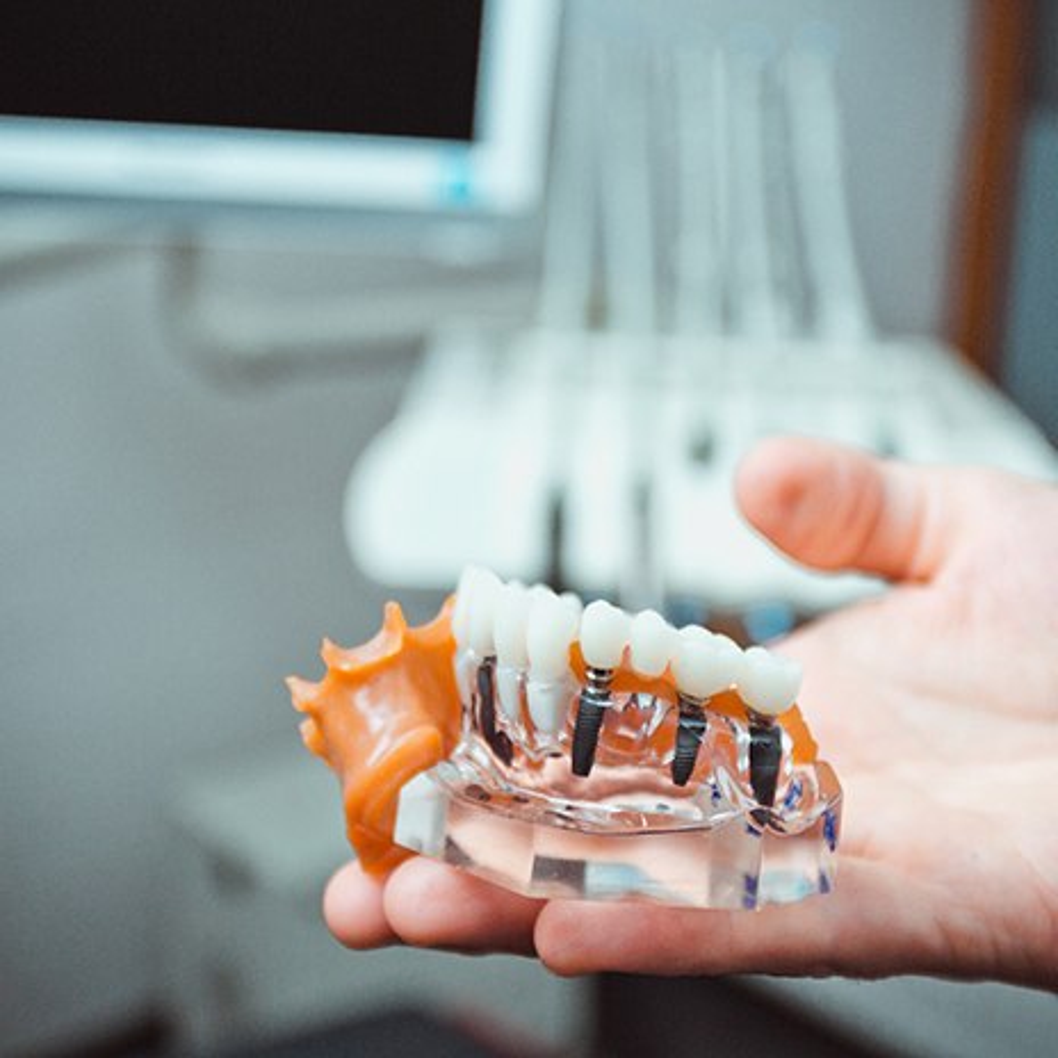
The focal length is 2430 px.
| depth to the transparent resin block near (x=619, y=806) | 33.8 centimeters |
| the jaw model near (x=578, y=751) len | 7.7 centimeters |
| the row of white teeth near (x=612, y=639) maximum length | 4.8 centimeters |
